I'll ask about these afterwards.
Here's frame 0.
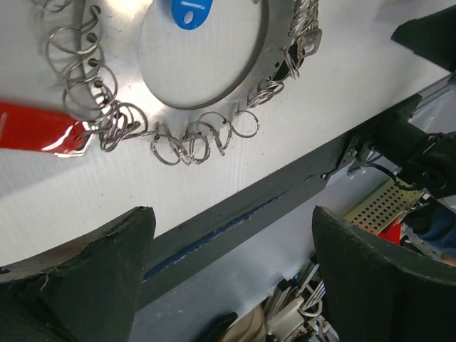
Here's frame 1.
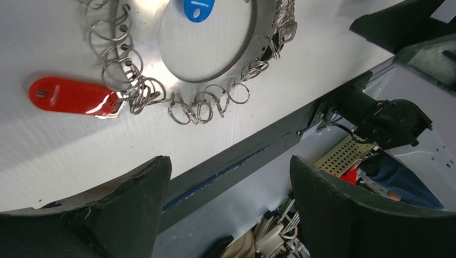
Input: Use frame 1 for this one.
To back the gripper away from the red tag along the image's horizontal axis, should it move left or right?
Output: Right.
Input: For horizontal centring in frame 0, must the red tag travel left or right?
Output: Right.
